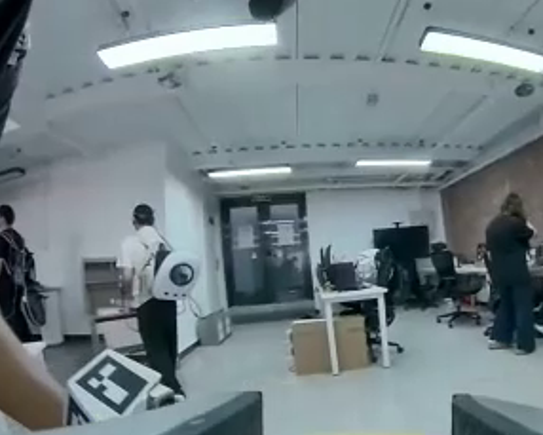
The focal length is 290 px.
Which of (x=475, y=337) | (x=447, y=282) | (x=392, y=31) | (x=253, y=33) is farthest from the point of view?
(x=447, y=282)

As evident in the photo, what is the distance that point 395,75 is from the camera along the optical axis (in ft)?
8.525

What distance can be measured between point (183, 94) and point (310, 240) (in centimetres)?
344.9

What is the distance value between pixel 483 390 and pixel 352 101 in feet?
10.555

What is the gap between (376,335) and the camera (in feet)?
9.290

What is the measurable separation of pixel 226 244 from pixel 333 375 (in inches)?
150.02

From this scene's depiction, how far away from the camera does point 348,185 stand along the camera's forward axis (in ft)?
17.937

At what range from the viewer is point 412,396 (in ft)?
5.717

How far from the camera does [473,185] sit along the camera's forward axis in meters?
4.307

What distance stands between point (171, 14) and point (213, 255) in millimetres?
4262

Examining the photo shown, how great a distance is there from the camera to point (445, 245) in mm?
3805

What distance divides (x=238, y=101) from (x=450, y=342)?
12.075 feet

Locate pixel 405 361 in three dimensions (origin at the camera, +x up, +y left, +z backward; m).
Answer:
(-1.445, -1.281, -2.418)

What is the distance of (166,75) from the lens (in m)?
2.274

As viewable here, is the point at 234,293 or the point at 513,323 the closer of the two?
the point at 513,323

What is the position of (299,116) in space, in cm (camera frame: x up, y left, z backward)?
(127.3, -31.2, -361.1)

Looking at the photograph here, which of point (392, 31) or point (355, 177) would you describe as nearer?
point (392, 31)

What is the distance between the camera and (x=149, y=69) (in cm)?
263.9

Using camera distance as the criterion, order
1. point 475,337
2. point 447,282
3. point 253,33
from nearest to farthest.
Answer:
point 253,33 → point 475,337 → point 447,282

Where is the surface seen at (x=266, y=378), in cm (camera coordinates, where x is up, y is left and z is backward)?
(-156.9, 10.8, -261.2)

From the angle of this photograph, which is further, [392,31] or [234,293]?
[234,293]

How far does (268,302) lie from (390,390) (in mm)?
3785

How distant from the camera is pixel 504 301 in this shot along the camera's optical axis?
2.061 m
